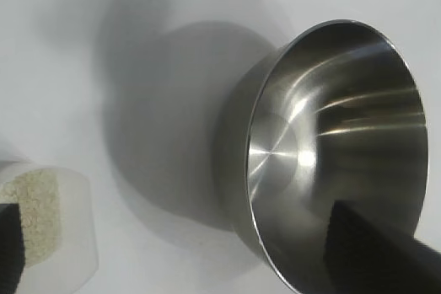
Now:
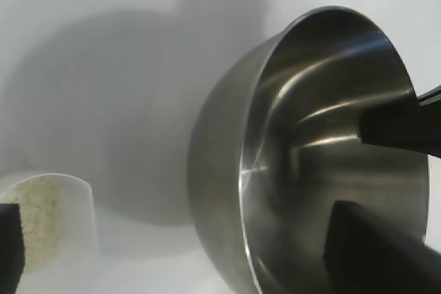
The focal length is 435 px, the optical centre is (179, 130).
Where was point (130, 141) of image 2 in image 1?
[128, 132]
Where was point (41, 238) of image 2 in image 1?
[41, 231]
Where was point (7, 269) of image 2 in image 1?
on the gripper
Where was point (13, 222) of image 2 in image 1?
on the gripper
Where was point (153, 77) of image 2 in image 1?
[151, 68]
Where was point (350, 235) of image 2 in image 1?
on the gripper
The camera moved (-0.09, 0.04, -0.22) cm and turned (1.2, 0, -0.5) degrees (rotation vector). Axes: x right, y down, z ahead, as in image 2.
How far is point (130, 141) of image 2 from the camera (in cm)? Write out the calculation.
Same point in image 1: (128, 132)
Lens distortion: small
Corrected for the turn = (128, 132) rotated by (-1.2, 0, 0.5) degrees = (128, 141)
Shift in x = 128 - 130 = -2 px, too small to triangulate
Estimated depth ≈ 35.1 cm
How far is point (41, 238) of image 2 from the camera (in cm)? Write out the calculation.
Same point in image 1: (41, 231)
Lens distortion: small
Corrected for the turn = (41, 231) rotated by (-1.2, 0, 0.5) degrees = (39, 239)
Shift in x = 39 - 41 = -2 px, too small to triangulate
Estimated depth ≈ 29.2 cm
